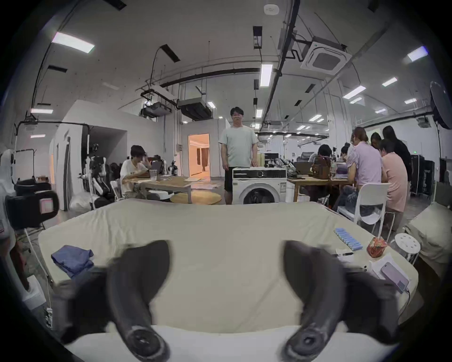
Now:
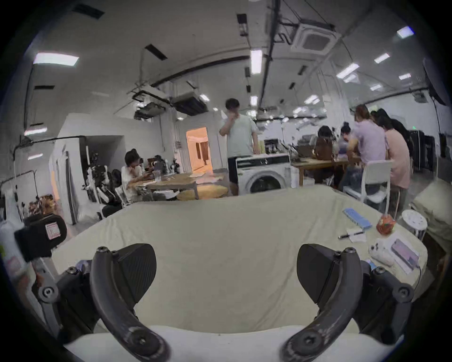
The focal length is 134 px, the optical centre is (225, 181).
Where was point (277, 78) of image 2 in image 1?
[284, 94]
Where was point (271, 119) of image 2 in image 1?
[274, 133]
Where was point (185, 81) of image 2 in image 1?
[194, 85]
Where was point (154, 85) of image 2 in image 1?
[163, 85]
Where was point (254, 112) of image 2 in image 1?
[258, 124]
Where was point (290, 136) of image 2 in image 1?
[290, 152]
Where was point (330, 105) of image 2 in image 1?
[334, 125]
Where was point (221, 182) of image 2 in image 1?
[217, 189]
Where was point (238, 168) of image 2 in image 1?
[234, 178]
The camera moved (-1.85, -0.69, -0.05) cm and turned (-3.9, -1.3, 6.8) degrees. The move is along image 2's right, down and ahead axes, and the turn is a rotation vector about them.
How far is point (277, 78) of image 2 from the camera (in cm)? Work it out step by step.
Same point in image 1: (284, 94)
Lens distortion: too large to triangulate
Depth ≈ 591.1 cm
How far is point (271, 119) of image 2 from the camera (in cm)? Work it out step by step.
Same point in image 1: (274, 133)
Lens distortion: too large to triangulate
Depth ≈ 729.3 cm
